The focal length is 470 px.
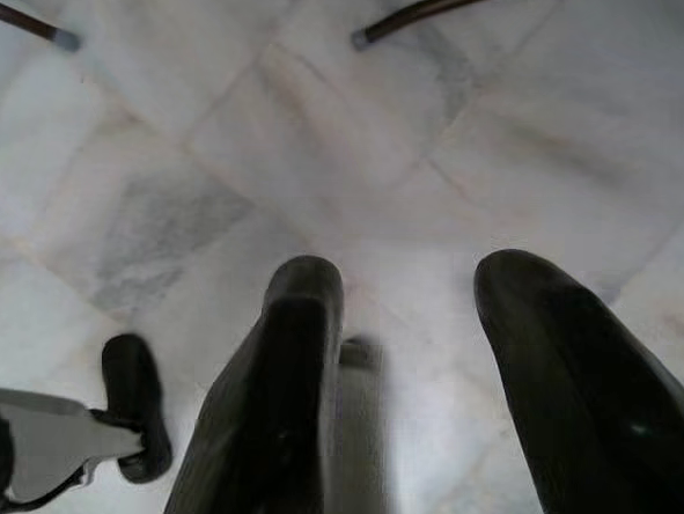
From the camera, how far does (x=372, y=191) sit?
2.110 ft

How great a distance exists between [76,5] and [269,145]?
0.357 m

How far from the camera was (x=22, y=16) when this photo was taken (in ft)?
2.013

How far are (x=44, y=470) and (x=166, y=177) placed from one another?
0.395 m

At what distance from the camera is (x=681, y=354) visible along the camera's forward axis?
61.9cm

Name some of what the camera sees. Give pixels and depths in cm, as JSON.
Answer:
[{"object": "pale marble floor", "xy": [318, 125], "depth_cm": 65.3}]

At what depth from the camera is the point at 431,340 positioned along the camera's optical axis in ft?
2.057

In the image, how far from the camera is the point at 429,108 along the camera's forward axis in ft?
2.127

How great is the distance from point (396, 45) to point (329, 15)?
0.107 meters

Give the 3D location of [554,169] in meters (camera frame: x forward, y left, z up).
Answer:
(0.638, -0.293, 0.120)

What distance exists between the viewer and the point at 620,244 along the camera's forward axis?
631mm

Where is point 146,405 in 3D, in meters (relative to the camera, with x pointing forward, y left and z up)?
(0.616, 0.257, -0.195)

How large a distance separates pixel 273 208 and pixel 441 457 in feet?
1.317

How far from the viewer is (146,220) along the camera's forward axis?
64.9cm

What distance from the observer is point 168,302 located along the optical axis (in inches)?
25.13
